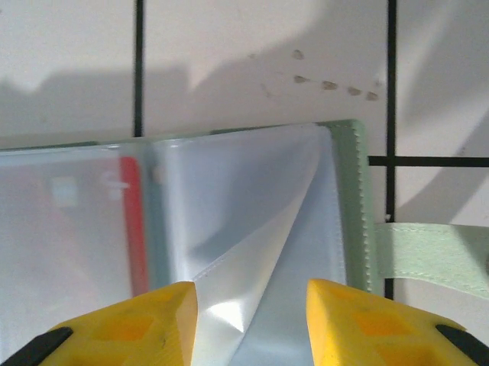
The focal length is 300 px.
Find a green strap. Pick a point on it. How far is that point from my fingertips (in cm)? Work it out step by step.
Where the fingertips would meet: at (250, 297), depth ~ 9.3 cm
Green strap: at (447, 255), depth ~ 11.9 cm
Forward = object depth - fingertip depth = 11.9 - 9.3 = 2.6 cm
Right of the fingertips ~ 7.9 cm
Down from the fingertips ~ -0.7 cm
Total distance = sqrt(forward**2 + right**2 + down**2) = sqrt(2.6**2 + 7.9**2 + (-0.7)**2) = 8.3 cm
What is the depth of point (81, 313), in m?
0.111
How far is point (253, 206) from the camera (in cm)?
11.8
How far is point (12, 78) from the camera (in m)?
0.118
